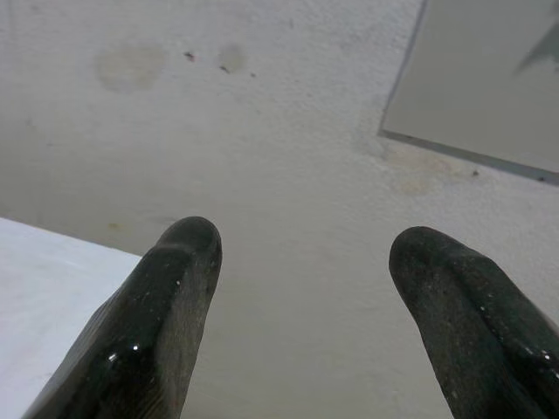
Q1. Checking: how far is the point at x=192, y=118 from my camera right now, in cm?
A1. 35.2

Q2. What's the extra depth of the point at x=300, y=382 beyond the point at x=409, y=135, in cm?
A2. 17.7

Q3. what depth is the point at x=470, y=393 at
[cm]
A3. 6.7

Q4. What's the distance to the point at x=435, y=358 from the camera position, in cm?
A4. 8.2

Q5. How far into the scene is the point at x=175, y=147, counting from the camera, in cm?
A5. 37.1

